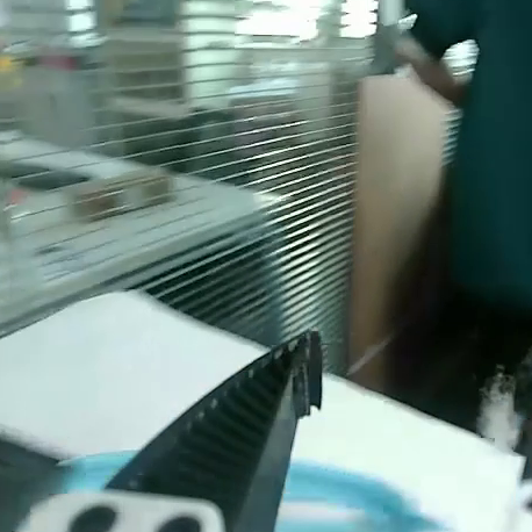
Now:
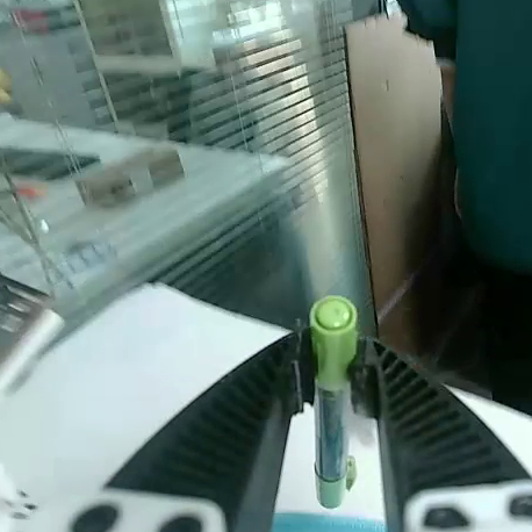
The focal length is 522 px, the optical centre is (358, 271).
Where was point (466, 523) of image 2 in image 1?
on the gripper
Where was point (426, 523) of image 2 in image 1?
on the gripper
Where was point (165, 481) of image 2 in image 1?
on the gripper
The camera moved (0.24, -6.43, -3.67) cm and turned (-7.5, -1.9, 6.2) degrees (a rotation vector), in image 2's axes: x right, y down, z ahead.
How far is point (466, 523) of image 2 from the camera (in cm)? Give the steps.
Match in image 1: it moves with the camera, so can't triangulate
Depth by eye: about 7.3 cm
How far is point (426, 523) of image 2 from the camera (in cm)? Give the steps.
Match in image 1: it moves with the camera, so can't triangulate
Depth by eye: about 7.4 cm
